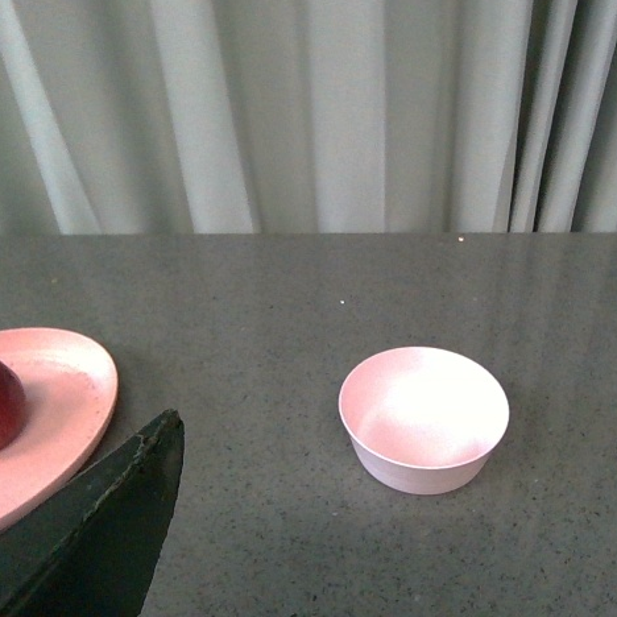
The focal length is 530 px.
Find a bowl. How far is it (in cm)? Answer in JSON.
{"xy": [423, 411], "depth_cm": 43.3}
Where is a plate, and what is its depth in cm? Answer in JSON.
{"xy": [65, 369], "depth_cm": 47.4}
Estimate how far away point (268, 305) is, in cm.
57.7
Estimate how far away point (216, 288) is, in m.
0.609
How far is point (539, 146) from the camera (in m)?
0.640
